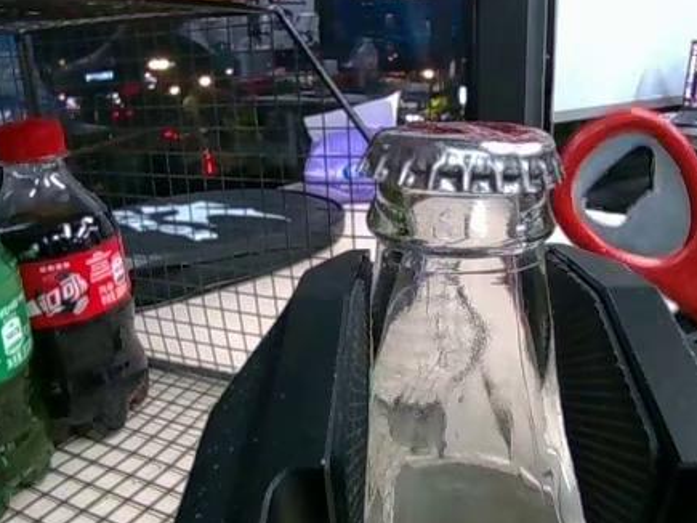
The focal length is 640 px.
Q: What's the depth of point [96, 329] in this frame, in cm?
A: Roughly 31 cm.
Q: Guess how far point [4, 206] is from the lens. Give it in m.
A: Roughly 0.29 m.
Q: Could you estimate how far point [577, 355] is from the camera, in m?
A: Roughly 0.08 m.
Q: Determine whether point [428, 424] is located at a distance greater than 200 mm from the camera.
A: Nope.
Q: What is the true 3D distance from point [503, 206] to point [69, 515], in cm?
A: Roughly 27 cm.
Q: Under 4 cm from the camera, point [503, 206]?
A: Nope.
